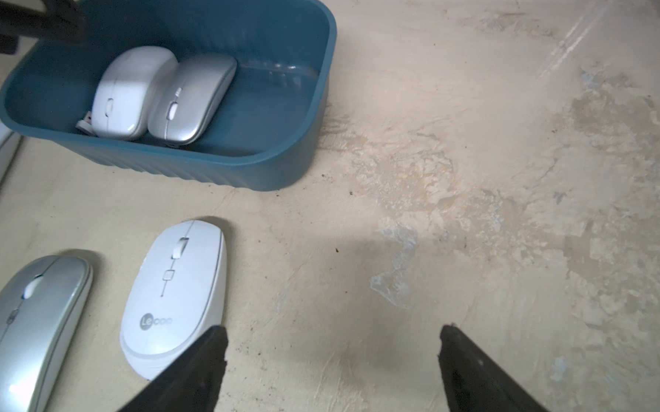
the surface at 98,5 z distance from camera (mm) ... 239
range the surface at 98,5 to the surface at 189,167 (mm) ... 194
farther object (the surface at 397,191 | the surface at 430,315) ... surface at 397,191
